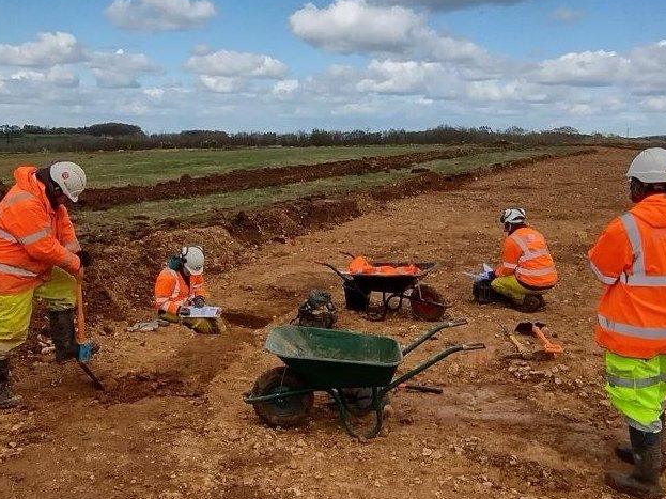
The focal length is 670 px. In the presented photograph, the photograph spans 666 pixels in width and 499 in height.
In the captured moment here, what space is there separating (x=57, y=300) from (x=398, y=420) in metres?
3.35

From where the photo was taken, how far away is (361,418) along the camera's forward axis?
222 inches

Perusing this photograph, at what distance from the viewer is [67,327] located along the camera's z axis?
6.40 metres

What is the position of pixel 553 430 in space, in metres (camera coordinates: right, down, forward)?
(1.78, 1.47, 5.58)

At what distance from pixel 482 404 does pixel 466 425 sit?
50 centimetres

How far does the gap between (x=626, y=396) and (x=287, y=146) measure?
55.3m

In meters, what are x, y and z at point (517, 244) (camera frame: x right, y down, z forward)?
(2.35, -0.07, 8.73)

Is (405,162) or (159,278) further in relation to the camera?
(405,162)

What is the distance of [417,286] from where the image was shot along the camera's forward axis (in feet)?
27.2

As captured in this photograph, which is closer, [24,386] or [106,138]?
[24,386]

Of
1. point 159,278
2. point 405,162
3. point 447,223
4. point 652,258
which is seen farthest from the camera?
point 405,162

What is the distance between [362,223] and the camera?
1628 cm

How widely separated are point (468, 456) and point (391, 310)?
12.5 feet

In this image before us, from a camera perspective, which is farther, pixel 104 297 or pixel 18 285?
pixel 104 297

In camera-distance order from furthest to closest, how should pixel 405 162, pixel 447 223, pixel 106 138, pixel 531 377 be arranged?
pixel 106 138 → pixel 405 162 → pixel 447 223 → pixel 531 377

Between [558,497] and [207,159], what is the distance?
31519 mm

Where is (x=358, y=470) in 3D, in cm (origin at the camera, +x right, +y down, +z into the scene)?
(18, 159, 486)

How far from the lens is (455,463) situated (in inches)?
197

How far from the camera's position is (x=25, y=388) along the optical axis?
6165mm

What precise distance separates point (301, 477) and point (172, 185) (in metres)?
16.6

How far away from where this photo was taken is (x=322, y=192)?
1945cm

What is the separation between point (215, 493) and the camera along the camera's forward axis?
14.8 ft

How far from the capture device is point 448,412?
5.88 m
